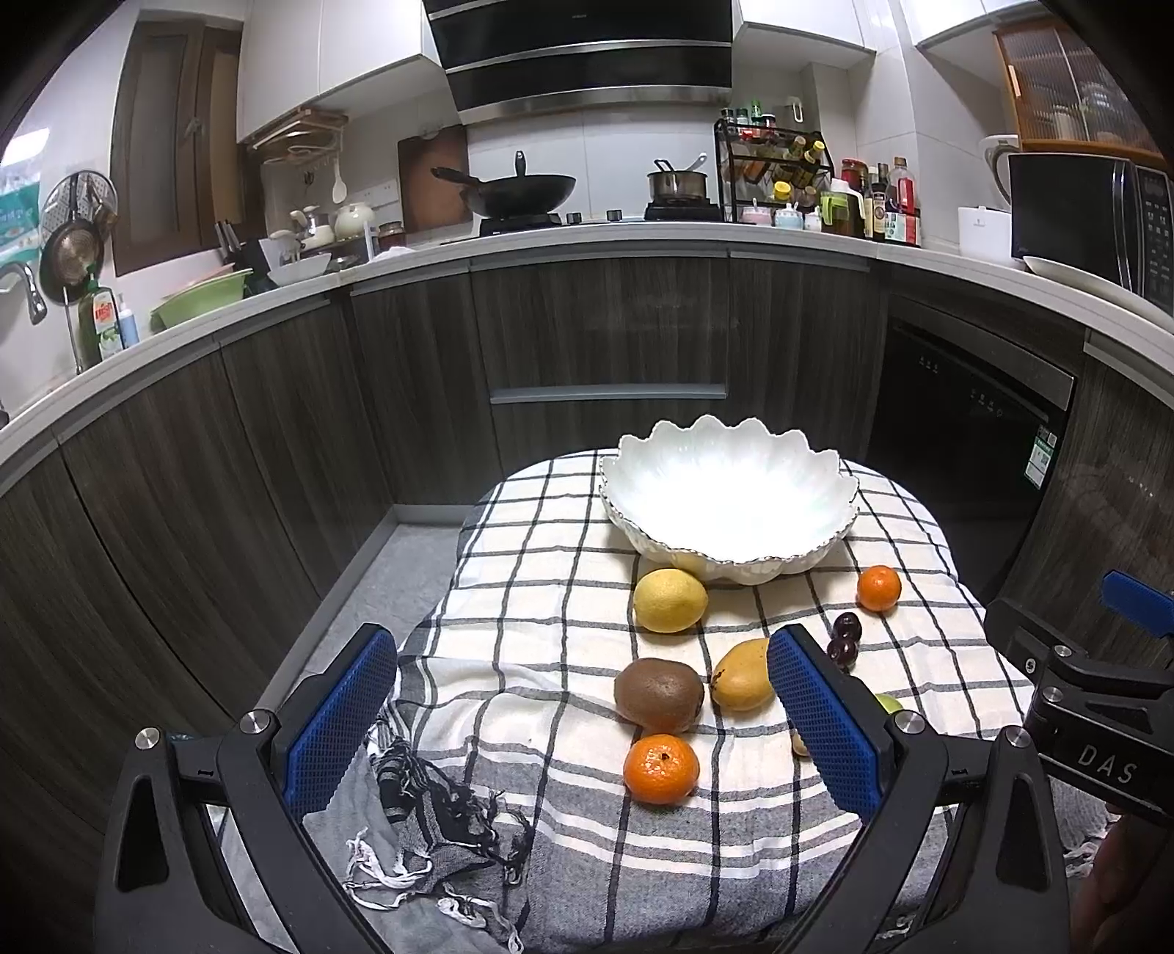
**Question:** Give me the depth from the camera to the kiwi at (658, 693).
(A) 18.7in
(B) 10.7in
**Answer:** B

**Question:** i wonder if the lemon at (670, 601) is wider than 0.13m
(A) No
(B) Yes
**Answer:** A

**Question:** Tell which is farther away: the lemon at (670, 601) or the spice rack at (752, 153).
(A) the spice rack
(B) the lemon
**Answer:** A

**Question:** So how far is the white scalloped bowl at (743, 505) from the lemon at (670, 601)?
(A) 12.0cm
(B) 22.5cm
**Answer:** B

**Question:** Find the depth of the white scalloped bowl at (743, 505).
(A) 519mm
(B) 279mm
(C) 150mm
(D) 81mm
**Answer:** A

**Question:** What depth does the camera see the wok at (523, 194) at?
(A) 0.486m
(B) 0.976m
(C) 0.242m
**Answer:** B

